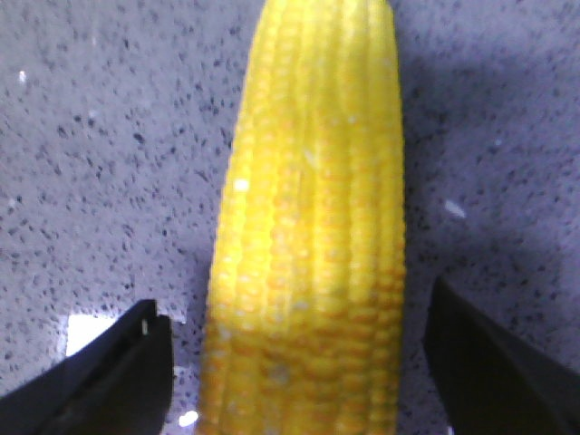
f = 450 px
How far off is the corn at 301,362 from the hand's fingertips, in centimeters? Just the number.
1.7
